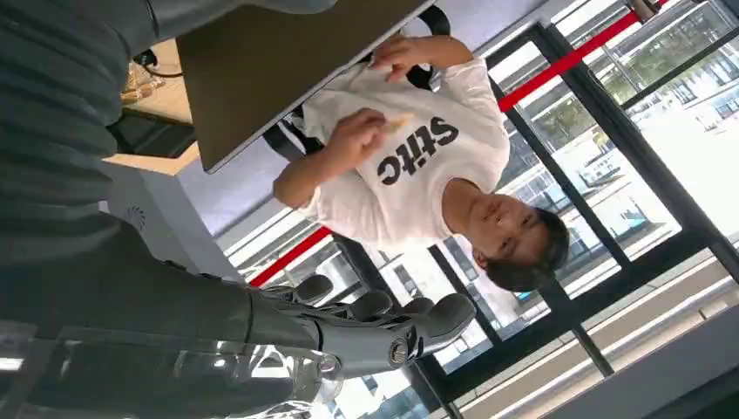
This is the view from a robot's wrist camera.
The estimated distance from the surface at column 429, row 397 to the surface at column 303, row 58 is 339 centimetres.
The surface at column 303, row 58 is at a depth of 28 centimetres.
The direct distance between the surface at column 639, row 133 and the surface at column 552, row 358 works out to 191 centimetres.
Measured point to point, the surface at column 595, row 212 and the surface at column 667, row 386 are 127 centimetres apart.
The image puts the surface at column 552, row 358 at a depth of 313 centimetres.
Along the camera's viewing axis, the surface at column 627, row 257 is 289 centimetres out.
